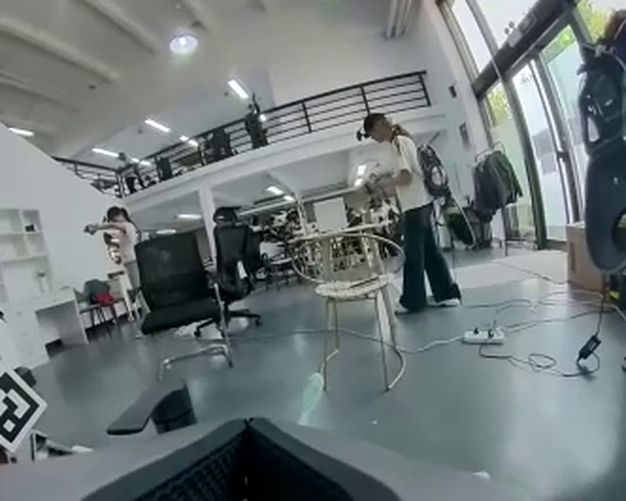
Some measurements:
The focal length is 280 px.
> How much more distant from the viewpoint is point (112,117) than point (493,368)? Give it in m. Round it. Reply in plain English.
It's 4.4 metres deeper.
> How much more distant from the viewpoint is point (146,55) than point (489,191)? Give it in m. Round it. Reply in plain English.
It's 1.4 metres deeper.
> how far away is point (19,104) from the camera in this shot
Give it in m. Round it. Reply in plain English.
Somewhere near 4.1 metres.
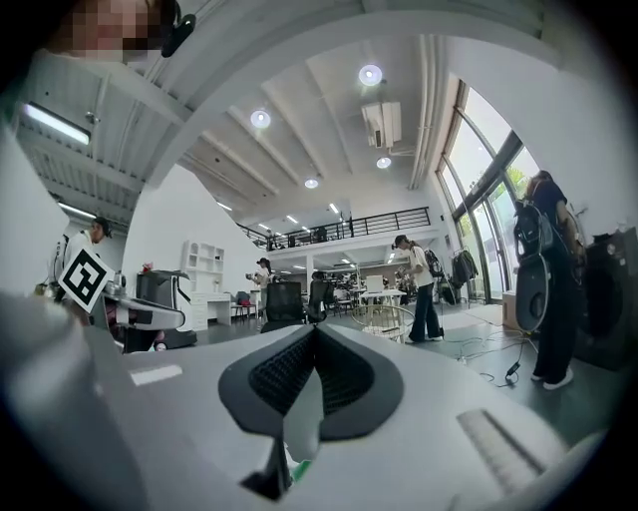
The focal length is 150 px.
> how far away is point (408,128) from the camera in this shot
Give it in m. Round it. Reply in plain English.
Somewhere near 3.6 metres.
